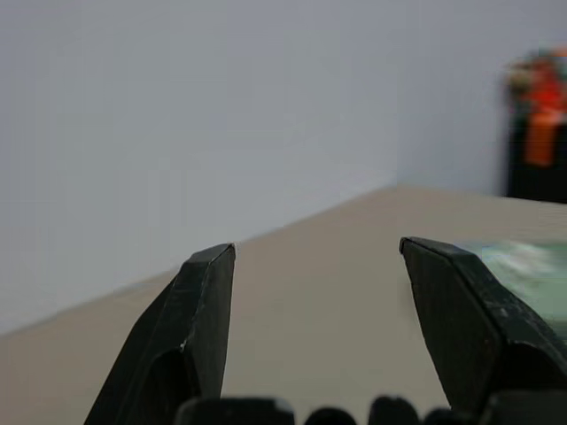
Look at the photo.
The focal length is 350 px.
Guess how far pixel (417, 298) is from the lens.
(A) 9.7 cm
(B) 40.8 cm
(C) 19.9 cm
A

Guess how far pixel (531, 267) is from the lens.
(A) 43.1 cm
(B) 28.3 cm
A

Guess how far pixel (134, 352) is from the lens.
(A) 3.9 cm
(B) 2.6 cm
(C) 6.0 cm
C

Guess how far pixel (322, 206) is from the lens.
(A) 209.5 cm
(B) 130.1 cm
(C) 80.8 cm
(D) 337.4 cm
C

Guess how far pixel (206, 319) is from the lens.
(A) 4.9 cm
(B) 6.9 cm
B

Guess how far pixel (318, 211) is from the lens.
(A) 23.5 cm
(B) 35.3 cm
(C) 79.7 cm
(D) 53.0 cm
C

